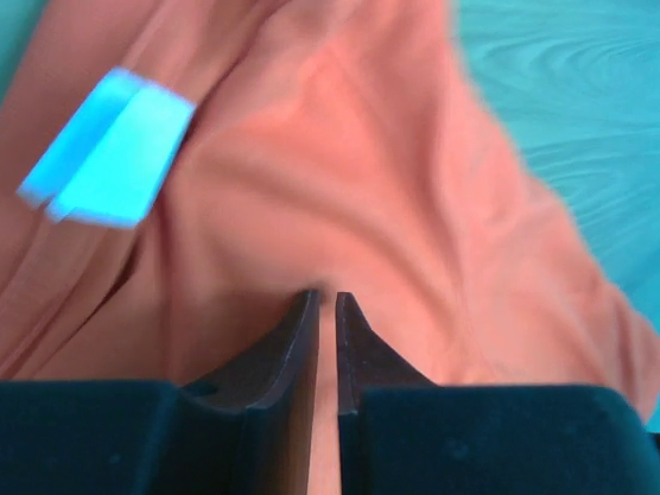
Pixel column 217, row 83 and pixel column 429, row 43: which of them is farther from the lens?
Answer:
Pixel column 429, row 43
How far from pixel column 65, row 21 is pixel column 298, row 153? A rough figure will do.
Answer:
Approx. 7 cm
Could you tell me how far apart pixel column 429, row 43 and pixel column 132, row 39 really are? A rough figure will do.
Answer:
Approx. 10 cm
